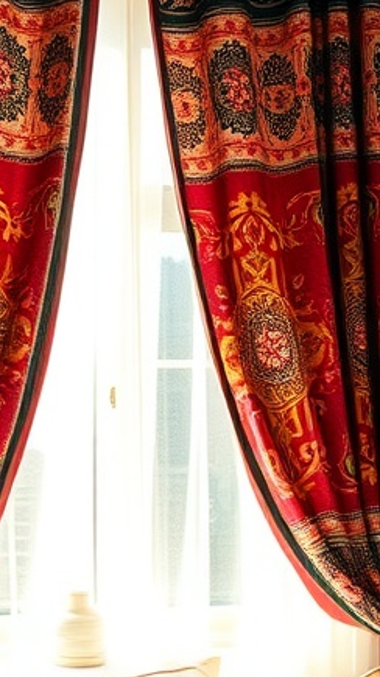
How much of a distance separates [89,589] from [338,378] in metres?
0.74

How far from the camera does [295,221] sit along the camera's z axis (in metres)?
3.20

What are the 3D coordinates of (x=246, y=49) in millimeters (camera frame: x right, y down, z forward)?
(124, -633, 3183)

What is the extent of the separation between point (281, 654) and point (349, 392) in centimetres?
64

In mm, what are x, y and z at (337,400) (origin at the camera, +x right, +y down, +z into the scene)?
(333, 142, 3180)

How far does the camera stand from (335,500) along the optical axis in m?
3.16

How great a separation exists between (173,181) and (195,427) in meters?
0.57

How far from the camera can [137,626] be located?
321 cm

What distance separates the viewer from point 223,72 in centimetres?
316

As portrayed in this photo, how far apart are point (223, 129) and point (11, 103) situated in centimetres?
47

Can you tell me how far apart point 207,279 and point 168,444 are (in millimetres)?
415

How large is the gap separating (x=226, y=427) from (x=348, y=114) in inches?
30.0

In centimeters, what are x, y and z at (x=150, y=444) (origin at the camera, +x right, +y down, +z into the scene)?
(-9, 25, 324)

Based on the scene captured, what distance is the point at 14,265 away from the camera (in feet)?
9.95

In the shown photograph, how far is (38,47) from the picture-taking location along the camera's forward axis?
3.10m

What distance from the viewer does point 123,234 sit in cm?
327

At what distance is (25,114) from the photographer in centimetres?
307

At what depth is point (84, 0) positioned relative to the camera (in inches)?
121
